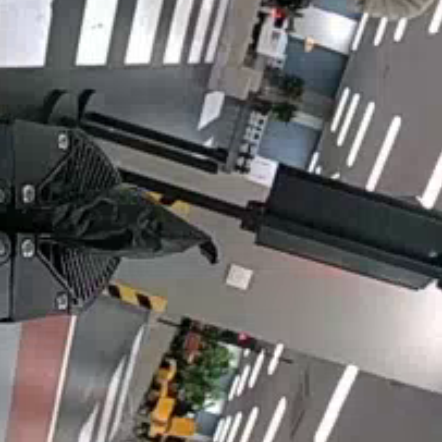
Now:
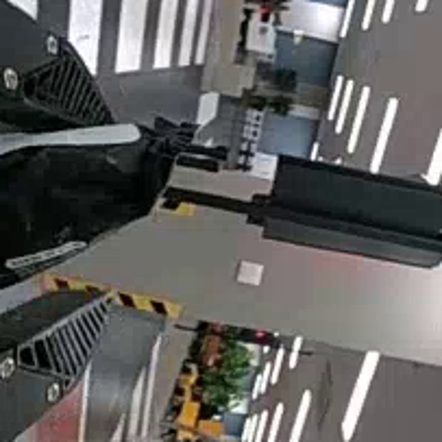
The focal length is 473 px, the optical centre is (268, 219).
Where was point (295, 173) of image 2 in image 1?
[293, 184]
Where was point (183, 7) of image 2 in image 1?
[199, 5]
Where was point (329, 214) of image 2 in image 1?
[323, 228]
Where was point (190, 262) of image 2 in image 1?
[180, 260]
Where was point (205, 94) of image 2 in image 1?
[211, 93]
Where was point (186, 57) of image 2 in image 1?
[196, 55]
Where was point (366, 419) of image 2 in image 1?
[340, 432]
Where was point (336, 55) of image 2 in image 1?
[345, 67]
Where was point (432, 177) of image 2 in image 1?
[427, 199]
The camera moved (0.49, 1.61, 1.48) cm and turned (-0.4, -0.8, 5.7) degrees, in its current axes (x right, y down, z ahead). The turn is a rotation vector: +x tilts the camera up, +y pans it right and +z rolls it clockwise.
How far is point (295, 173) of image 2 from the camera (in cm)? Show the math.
Match in image 1: (293, 184)
Lens distortion: small
With the camera's turn undone = (293, 184) rotated by (0.4, 0.8, -5.7) degrees = (296, 178)
Parallax in y = 178 - 173 = 5 px, too small to triangulate
Estimated depth ≈ 172.2 cm
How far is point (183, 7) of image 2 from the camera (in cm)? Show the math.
Match in image 1: (199, 5)
Lens distortion: small
With the camera's turn undone = (199, 5) rotated by (0.4, 0.8, -5.7) degrees = (184, 9)
Parallax in y = 9 - 7 = 2 px, too small to triangulate
Estimated depth ≈ 440.0 cm
